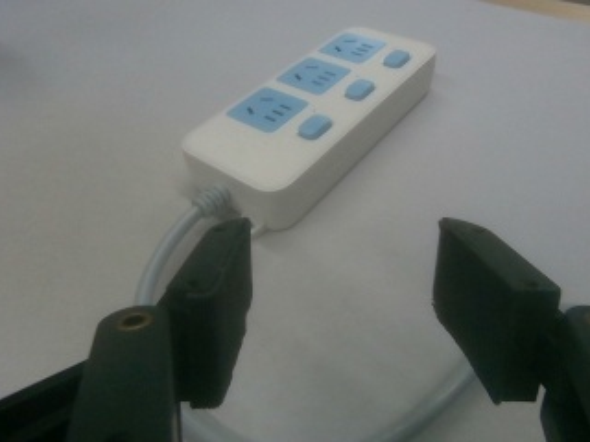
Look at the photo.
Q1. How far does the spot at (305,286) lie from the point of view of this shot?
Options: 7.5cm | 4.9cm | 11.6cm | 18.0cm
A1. 18.0cm

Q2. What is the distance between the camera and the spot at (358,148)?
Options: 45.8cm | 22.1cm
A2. 22.1cm

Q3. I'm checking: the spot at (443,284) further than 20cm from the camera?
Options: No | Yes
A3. No

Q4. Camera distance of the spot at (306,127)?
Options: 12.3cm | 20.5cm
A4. 20.5cm

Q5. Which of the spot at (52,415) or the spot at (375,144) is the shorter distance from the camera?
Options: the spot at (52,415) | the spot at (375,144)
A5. the spot at (52,415)

